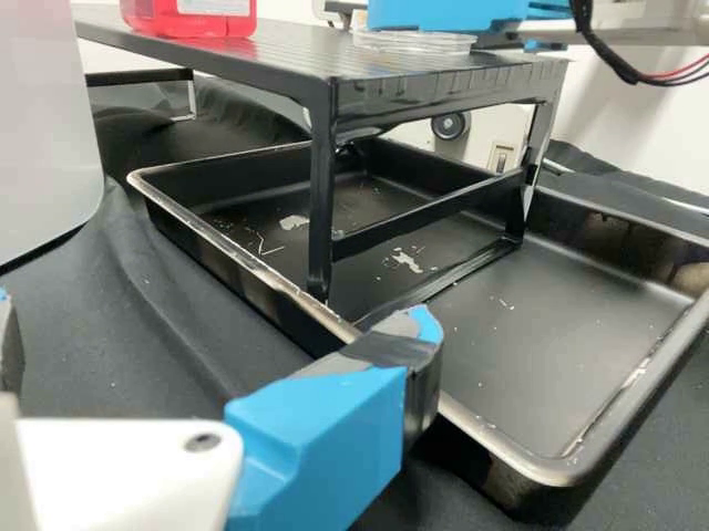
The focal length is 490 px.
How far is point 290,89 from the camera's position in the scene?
9.03 inches

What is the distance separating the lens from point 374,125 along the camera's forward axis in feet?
0.787

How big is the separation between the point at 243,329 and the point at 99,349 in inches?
3.02

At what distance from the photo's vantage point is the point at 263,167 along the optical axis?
1.547 feet

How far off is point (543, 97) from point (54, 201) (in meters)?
0.356

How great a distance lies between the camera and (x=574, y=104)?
2.137ft

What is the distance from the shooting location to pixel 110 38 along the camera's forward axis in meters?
0.339

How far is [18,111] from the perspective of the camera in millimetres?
317

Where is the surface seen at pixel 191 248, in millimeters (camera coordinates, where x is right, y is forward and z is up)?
(-116, 359, 14)

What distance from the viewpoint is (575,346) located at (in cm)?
30.5

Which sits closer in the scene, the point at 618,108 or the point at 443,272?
the point at 443,272

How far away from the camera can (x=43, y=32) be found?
12.60 inches

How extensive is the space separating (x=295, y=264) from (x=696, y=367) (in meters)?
0.262

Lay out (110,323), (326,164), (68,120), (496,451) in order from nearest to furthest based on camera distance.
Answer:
(496,451), (326,164), (110,323), (68,120)

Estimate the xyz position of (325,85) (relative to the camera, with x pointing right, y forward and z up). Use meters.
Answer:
(-0.012, 0.214, 0.078)

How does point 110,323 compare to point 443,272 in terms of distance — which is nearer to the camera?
point 110,323

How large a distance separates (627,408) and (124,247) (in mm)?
296

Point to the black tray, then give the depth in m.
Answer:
(554, 333), 0.315 m
